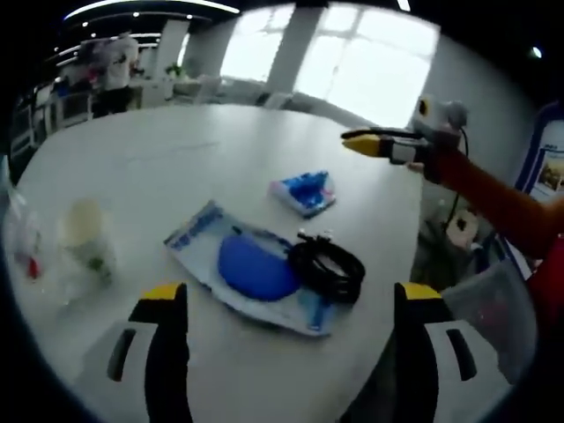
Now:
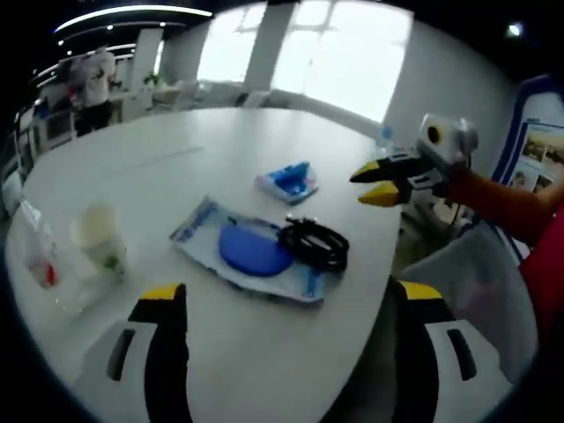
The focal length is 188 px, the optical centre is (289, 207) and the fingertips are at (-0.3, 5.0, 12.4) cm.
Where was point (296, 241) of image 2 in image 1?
[306, 262]
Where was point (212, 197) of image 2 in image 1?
[218, 202]
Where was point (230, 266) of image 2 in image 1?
[228, 284]
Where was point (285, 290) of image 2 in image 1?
[288, 319]
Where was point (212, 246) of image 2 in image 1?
[210, 258]
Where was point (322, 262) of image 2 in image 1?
[333, 290]
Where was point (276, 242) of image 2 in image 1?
[283, 261]
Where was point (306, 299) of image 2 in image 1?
[311, 332]
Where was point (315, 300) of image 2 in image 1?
[320, 334]
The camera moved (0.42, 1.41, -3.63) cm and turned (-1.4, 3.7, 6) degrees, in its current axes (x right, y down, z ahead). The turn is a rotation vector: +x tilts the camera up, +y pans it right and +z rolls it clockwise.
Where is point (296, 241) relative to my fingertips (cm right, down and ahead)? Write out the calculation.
Same point in image 1: (306, 262)
Lens distortion: too large to triangulate
Depth by eye ≈ 25.7 cm
Right of the camera ≈ 0.9 cm
Down from the camera ≈ 4.8 cm
Offset = (right, down, depth) - fingertips = (0.9, 4.8, 25.7) - (-0.3, 5.0, 12.4) = (1.2, -0.2, 13.3) cm
Between the fingers? no
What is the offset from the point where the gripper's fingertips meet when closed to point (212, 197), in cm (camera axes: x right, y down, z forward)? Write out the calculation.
Same point in image 1: (218, 202)
Lens distortion: small
Without the rotation = (218, 202) rotated by (1.4, -3.7, -6) degrees = (203, 206)
Parallax in x = 203 - 212 = -9 px, too small to triangulate
Depth by eye ≈ 33.3 cm
Right of the camera ≈ -14.5 cm
Down from the camera ≈ -1.7 cm
Offset = (right, down, depth) - fingertips = (-14.5, -1.7, 33.3) - (-0.3, 5.0, 12.4) = (-14.2, -6.7, 20.9) cm
Between the fingers? no
